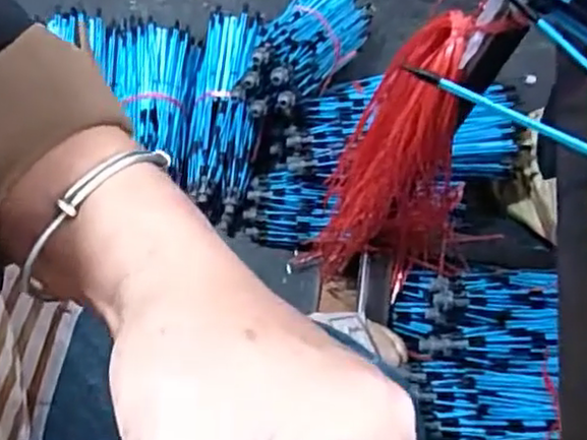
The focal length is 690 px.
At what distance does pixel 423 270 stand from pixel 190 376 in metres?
0.771

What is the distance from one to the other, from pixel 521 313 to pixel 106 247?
68.5 cm

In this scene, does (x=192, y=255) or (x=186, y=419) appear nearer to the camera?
(x=186, y=419)

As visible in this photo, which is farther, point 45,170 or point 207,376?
point 45,170

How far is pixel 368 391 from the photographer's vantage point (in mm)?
167

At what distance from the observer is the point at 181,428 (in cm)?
16.0

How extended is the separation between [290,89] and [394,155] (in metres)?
0.358

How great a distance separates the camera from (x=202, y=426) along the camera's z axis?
6.31 inches

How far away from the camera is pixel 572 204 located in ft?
1.030

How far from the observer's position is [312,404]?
162 mm

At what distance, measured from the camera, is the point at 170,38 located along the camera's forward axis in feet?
3.626

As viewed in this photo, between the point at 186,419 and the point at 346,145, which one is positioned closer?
the point at 186,419

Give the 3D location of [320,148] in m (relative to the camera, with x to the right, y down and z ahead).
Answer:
(0.036, -0.102, 0.974)

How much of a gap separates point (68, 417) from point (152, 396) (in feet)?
0.699

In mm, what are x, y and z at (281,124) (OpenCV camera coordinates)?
(-20, -144, 1027)

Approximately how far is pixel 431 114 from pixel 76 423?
0.375 metres

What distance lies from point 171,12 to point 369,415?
1.196m

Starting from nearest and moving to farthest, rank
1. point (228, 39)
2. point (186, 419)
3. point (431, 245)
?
point (186, 419) → point (431, 245) → point (228, 39)

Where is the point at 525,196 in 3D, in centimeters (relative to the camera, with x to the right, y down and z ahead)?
(35.3, -3.8, 109.6)

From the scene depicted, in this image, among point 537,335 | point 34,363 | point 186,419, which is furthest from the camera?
point 537,335

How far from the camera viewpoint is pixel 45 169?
0.678 feet

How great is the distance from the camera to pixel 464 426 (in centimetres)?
74.0

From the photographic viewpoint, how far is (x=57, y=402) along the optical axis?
0.352 metres
